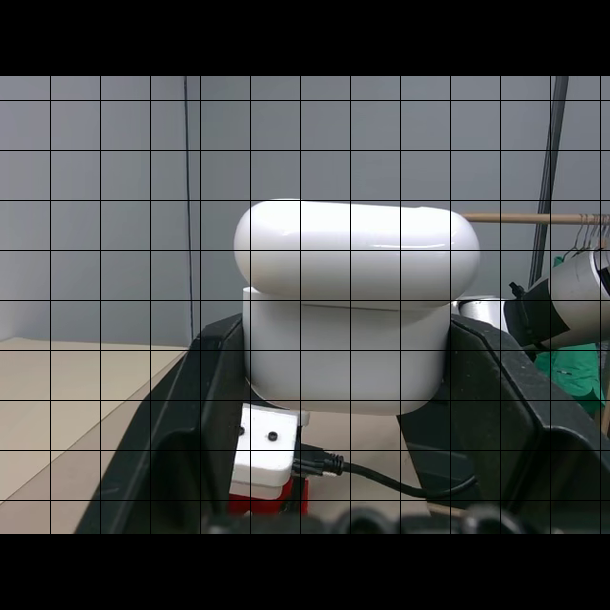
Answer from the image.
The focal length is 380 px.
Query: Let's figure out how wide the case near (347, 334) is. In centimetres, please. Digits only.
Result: 4.8
